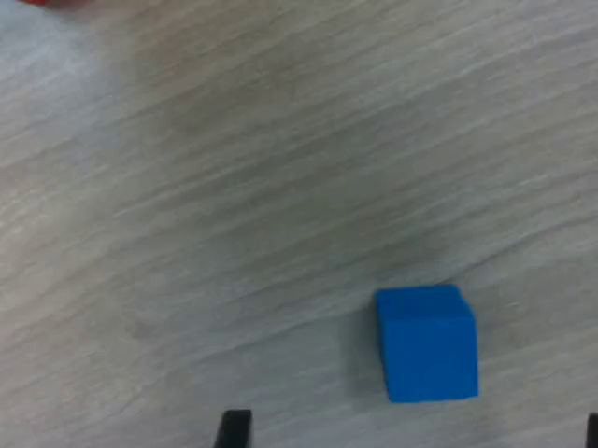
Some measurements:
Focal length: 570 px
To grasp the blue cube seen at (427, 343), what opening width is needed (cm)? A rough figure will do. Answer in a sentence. The span of the blue cube seen at (427, 343) from edge to edge is 3 centimeters.
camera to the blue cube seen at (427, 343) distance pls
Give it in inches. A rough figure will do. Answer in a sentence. The camera sees the blue cube seen at (427, 343) at a depth of 6 inches.
